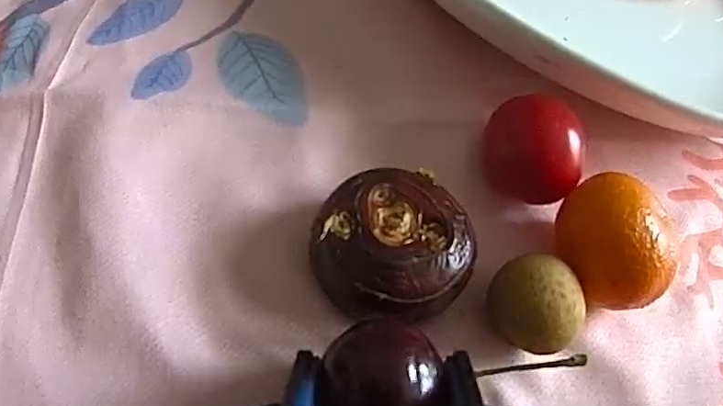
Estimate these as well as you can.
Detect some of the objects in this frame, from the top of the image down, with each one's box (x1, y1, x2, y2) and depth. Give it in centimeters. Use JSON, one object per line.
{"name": "red cherry tomato", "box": [482, 94, 585, 204], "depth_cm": 14.9}
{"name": "dark dried date", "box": [310, 168, 476, 321], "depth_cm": 13.0}

